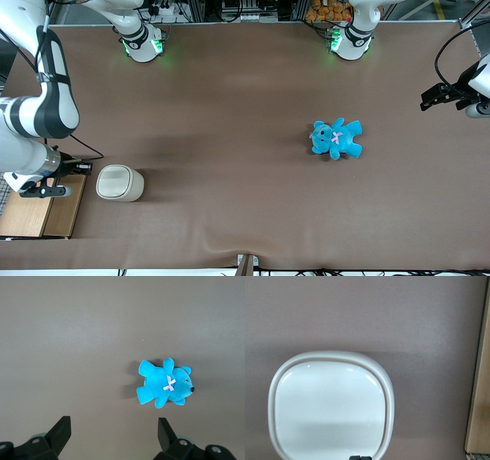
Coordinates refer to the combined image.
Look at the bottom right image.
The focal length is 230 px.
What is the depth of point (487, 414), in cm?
35.7
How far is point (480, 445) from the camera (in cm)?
36.7
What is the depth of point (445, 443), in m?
0.385
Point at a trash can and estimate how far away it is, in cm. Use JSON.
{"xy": [330, 411], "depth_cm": 23.5}
